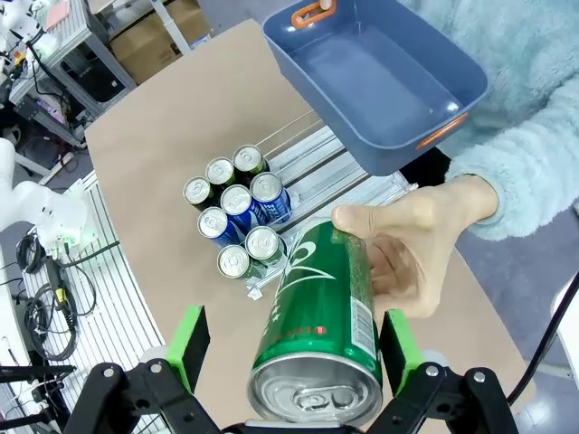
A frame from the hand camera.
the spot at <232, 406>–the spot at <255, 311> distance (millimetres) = 202
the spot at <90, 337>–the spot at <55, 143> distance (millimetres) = 1830
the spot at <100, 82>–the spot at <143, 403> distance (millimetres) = 2175
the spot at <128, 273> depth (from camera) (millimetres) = 815
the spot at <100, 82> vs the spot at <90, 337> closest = spot at <90, 337>
